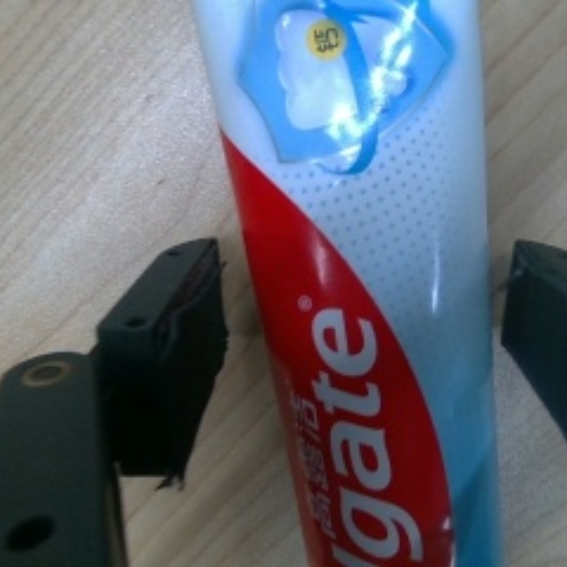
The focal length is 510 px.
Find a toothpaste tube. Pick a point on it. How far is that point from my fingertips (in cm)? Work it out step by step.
Where the fingertips would meet: pixel (379, 292), depth ≈ 11.2 cm
Toothpaste tube: pixel (346, 76), depth ≈ 7.3 cm
Ahead = object depth − fingertip depth = 7.3 − 11.2 = -3.9 cm
Right of the fingertips ≈ -0.8 cm
Down from the fingertips ≈ -3.1 cm
Total distance = √(ahead² + right² + down²) = √((-3.9)² + (-0.8)² + (-3.1)²) = 5.0 cm
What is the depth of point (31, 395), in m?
0.063
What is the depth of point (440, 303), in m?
0.080
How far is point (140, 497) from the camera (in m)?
0.120
